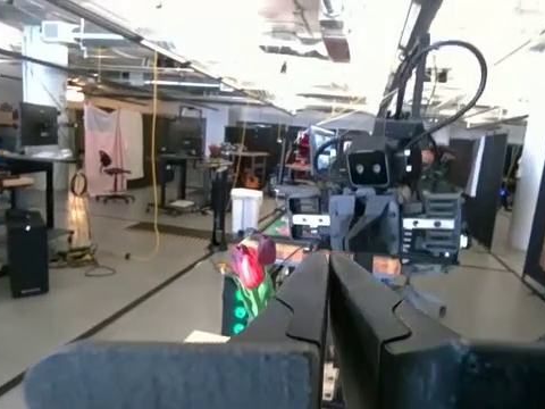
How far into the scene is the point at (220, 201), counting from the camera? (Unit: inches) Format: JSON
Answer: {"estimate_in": 185.9}
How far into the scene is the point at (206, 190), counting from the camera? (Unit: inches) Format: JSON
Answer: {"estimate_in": 228.5}
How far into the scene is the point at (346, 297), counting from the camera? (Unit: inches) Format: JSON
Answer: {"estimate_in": 3.1}
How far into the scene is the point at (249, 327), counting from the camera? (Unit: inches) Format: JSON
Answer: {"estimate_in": 2.5}
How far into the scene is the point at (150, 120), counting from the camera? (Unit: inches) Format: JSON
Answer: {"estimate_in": 231.3}
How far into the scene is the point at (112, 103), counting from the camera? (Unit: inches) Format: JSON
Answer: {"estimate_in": 225.3}
